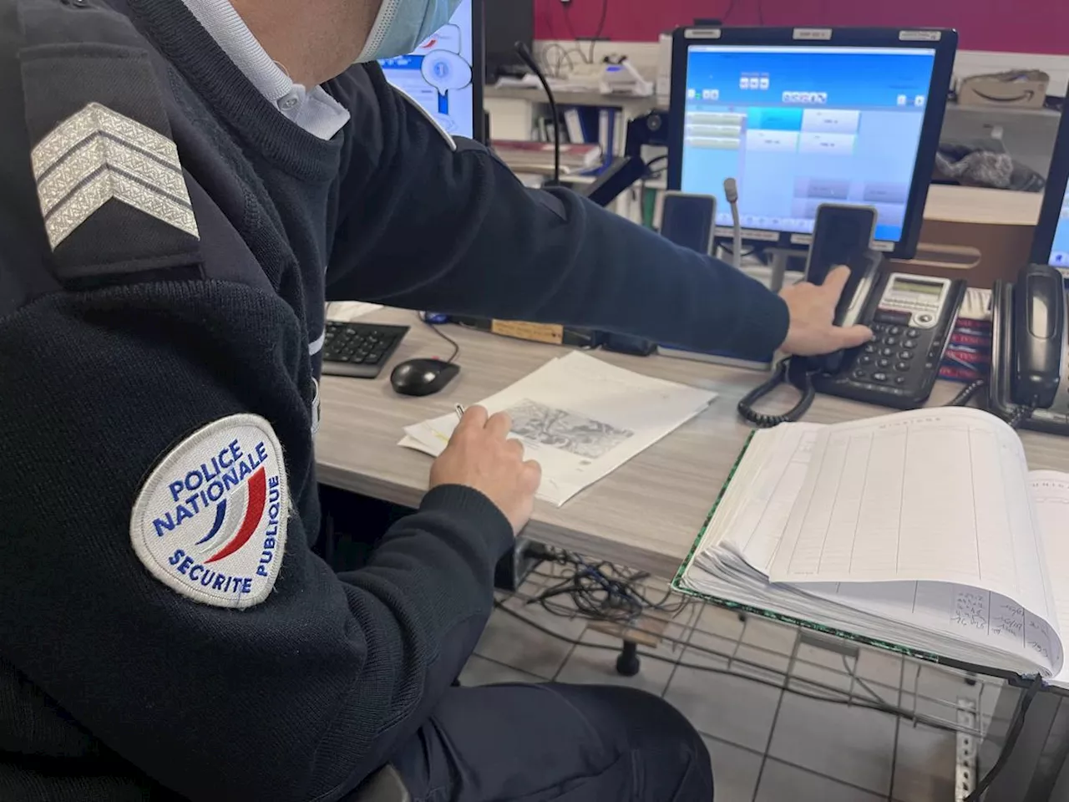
Measure the paper note near (579, 420) for me, longest side.

32cm

Not the length, the width: how wide is the lined register page near (917, 508)?

19cm

In terms of distance to the camera, which is greater: the desk telephone near (875, 307) or the lined register page near (917, 508)?

The desk telephone

For my lab report, what is the width of the desk telephone near (875, 307)?

20cm

